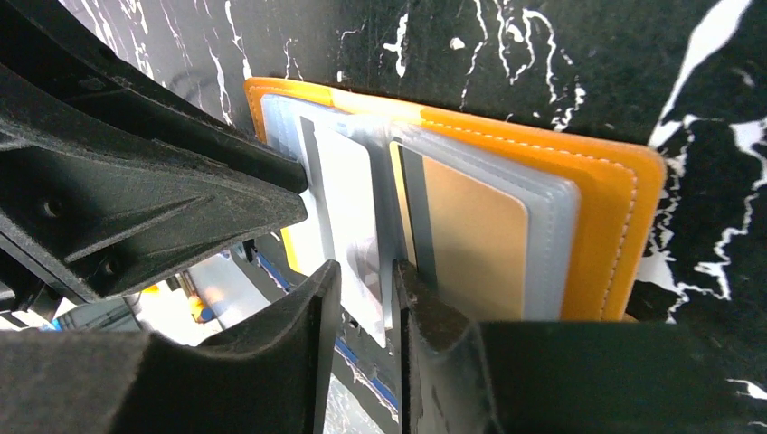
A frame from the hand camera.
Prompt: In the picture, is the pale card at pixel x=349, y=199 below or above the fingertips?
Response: above

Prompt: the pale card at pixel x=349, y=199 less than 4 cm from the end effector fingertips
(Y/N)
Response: Y

